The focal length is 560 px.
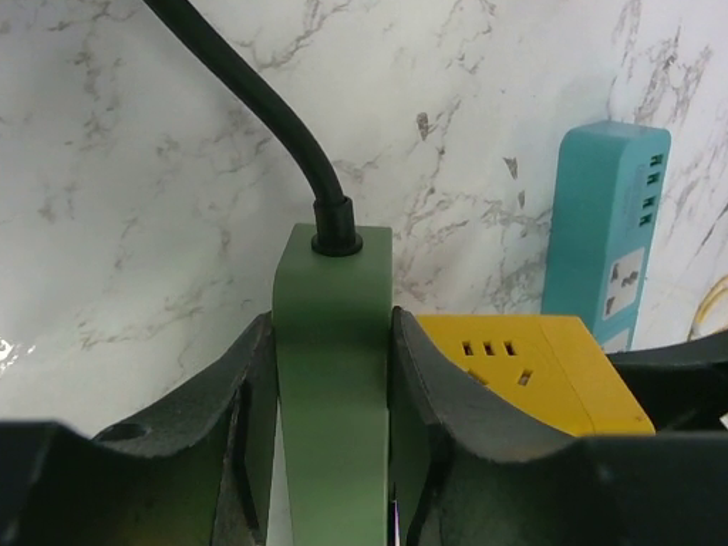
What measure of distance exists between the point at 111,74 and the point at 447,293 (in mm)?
166

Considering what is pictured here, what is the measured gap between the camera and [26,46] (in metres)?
0.123

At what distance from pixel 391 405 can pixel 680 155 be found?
0.316 meters

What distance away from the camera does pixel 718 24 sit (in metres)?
0.341

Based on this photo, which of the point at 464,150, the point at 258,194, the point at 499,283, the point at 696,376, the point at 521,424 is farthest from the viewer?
the point at 499,283

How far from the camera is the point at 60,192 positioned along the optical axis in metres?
0.138

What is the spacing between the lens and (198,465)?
0.068 metres

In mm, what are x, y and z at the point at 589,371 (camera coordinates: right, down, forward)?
(63, 28, 160)

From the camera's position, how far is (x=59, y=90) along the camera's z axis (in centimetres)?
13.0

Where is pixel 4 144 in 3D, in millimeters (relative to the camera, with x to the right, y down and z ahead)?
(-85, -30, 126)

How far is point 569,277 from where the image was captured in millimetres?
292

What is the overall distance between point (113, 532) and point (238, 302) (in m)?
0.138

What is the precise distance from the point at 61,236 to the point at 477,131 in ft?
0.532

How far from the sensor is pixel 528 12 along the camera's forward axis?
0.228 m

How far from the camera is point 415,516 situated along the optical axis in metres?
0.101

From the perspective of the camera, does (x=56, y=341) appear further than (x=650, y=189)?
No

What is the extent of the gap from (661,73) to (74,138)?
0.310 m

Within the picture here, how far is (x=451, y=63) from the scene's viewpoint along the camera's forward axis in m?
0.210

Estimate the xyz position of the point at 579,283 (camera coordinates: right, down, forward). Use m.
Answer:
(0.110, 0.005, 0.289)

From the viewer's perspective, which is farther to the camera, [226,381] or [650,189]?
[650,189]

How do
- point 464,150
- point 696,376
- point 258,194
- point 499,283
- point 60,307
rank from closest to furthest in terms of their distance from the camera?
point 60,307, point 258,194, point 696,376, point 464,150, point 499,283

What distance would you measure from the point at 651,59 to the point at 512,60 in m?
0.121

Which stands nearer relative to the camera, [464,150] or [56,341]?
[56,341]
